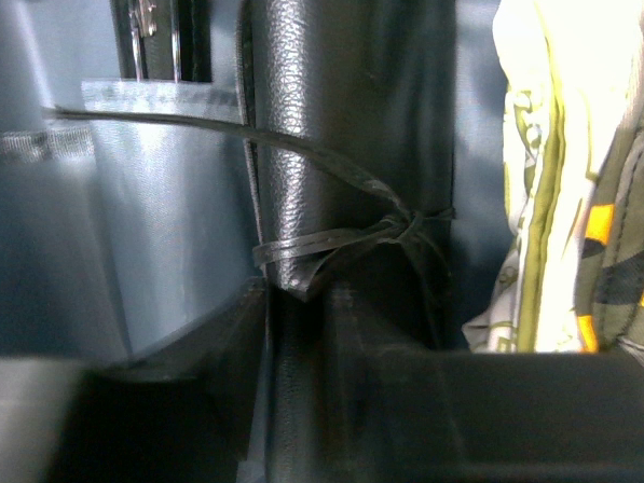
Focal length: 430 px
black rolled pouch (x, y): (344, 139)
the surface at (537, 327) distance from lens: 13.4 cm
